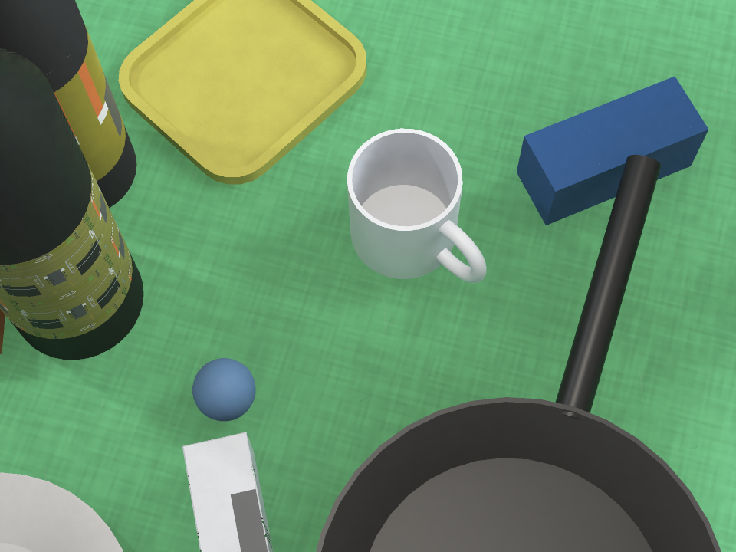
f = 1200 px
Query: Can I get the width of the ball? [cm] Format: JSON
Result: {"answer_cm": 3.9}
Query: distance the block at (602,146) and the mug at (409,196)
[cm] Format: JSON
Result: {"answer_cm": 13.5}
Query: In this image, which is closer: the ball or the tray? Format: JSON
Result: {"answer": "ball"}
